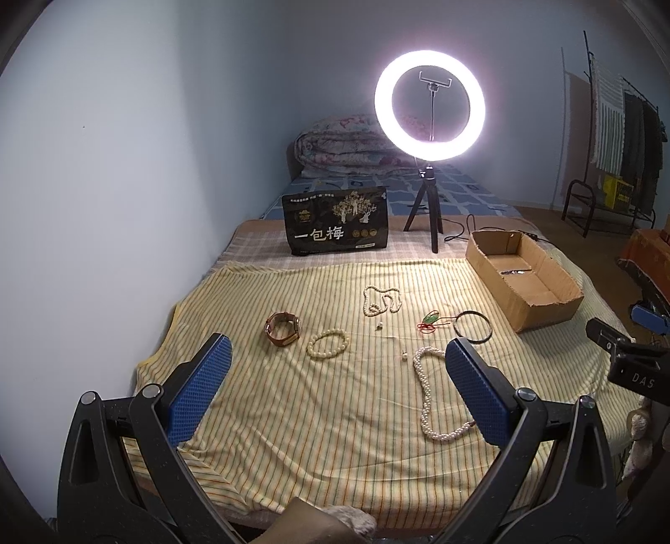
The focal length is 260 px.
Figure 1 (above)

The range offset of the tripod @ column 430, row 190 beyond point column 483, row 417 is 509 mm.
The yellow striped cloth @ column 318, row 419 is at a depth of 280 mm.
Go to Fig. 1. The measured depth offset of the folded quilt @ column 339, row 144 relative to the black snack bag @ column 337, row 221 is 646 mm.
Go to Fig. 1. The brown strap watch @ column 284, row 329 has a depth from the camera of 410 mm.
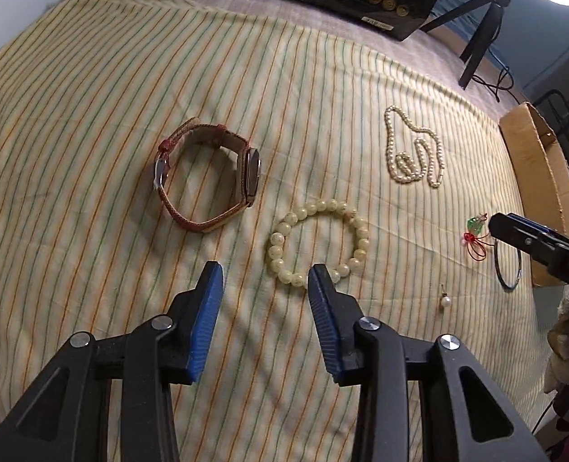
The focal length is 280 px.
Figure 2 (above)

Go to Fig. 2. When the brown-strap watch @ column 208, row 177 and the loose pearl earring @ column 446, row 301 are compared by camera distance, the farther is the loose pearl earring.
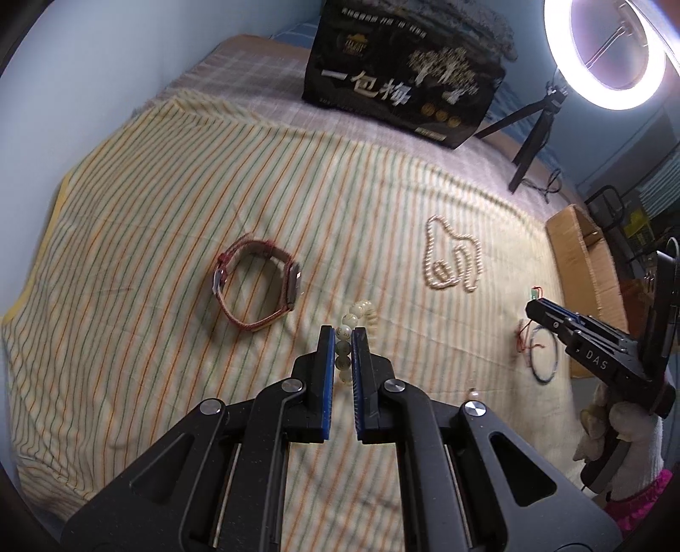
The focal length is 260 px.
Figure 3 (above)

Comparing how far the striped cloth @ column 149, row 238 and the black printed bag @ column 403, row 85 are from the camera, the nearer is the striped cloth.
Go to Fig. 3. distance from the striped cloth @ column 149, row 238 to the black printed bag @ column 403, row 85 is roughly 315 mm
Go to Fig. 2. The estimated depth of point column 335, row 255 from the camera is 170 mm.
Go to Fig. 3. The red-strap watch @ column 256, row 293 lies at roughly 173 mm from the camera.
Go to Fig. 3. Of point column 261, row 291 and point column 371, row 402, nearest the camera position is point column 371, row 402.
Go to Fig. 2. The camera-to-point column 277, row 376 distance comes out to 143 mm.
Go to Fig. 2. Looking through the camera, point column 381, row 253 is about 182 mm away.
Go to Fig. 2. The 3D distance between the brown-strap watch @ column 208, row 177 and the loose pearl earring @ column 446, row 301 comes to 195 mm.
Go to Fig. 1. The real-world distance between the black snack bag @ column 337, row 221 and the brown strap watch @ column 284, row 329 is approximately 286 mm.
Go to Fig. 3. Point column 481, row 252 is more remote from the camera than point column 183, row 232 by 83 mm.
